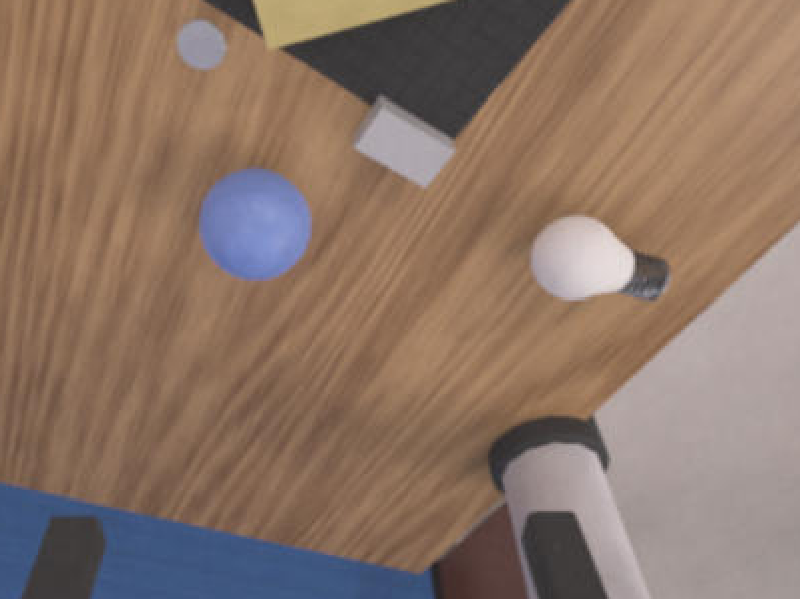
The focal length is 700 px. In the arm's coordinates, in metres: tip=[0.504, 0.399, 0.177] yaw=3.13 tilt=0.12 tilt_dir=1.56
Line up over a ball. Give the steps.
Ball: pixel (254, 224)
Going straight down, the gripper lands at: (308, 27)
Gap right in the image: about -0.028 m
Gap up in the image: about -0.073 m
Image right, in the arm's axes = (cos(yaw), sin(yaw)) = (cos(3.13), sin(3.13)) = (-1.000, 0.012)
Image up, in the arm's axes = (-sin(yaw), cos(yaw)) = (-0.012, -1.000)
Move = gap right * image right + gap up * image up = -0.028 * (-1.000, 0.012) + (-0.073) * (-0.012, -1.000) = (0.029, 0.073) m
Target = tip + move = (0.504, 0.399) + (0.029, 0.073) = (0.533, 0.472) m
Distance to move = sqrt(0.029^2 + 0.073^2) = 0.079 m
Lined up already (within 0.02 m)? 0.079 >= 0.02, so no
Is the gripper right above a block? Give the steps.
Block: pixel (403, 141)
Going straight down, the gripper lands at: (308, 27)
Gap right in the image: about 0.048 m
Gap up in the image: about -0.051 m
Image right, in the arm's axes = (cos(yaw), sin(yaw)) = (cos(3.13), sin(3.13)) = (-1.000, 0.012)
Image up, in the arm's axes = (-sin(yaw), cos(yaw)) = (-0.012, -1.000)
Move = gap right * image right + gap up * image up = 0.048 * (-1.000, 0.012) + (-0.051) * (-0.012, -1.000) = (-0.047, 0.052) m
Target = tip + move = (0.504, 0.399) + (-0.047, 0.052) = (0.457, 0.451) m
Distance to move = sqrt((-0.047)^2 + 0.052^2) = 0.070 m
Lined up (within 0.02 m)? 0.070 >= 0.02, so no
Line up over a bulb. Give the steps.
Bulb: pixel (593, 262)
Going straight down, the gripper lands at: (308, 27)
Gap right in the image: about 0.151 m
Gap up in the image: about -0.107 m
Image right, in the arm's axes = (cos(yaw), sin(yaw)) = (cos(3.13), sin(3.13)) = (-1.000, 0.012)
Image up, in the arm's axes = (-sin(yaw), cos(yaw)) = (-0.012, -1.000)
Move = gap right * image right + gap up * image up = 0.151 * (-1.000, 0.012) + (-0.107) * (-0.012, -1.000) = (-0.150, 0.109) m
Target = tip + move = (0.504, 0.399) + (-0.150, 0.109) = (0.354, 0.508) m
Distance to move = sqrt((-0.150)^2 + 0.109^2) = 0.185 m
Lined up already (within 0.02 m)? 0.185 >= 0.02, so no
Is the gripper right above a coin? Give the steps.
Coin: pixel (202, 45)
Going straight down, the gripper lands at: (308, 27)
Gap right in the image: about -0.051 m
Gap up in the image: about -0.007 m
Image right, in the arm's axes = (cos(yaw), sin(yaw)) = (cos(3.13), sin(3.13)) = (-1.000, 0.012)
Image up, in the arm's axes = (-sin(yaw), cos(yaw)) = (-0.012, -1.000)
Move = gap right * image right + gap up * image up = -0.051 * (-1.000, 0.012) + (-0.007) * (-0.012, -1.000) = (0.051, 0.006) m
Target = tip + move = (0.504, 0.399) + (0.051, 0.006) = (0.555, 0.405) m
Distance to move = sqrt(0.051^2 + 0.006^2) = 0.051 m
Lined up (within 0.02 m)? 0.051 >= 0.02, so no
